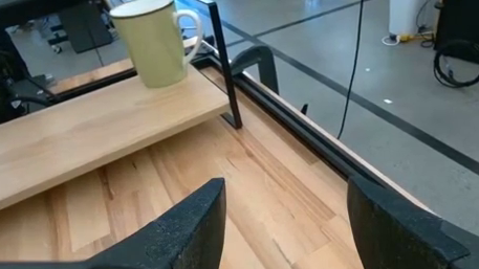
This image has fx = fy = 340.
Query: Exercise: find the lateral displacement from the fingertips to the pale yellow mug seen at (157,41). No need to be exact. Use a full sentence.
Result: To line the gripper up with the pale yellow mug seen at (157,41), it needs to move 15 centimetres to the left.
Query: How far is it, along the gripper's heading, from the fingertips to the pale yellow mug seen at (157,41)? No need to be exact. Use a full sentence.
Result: Measured along the approach axis, the fingertips are short of the pale yellow mug seen at (157,41) by 40 centimetres.
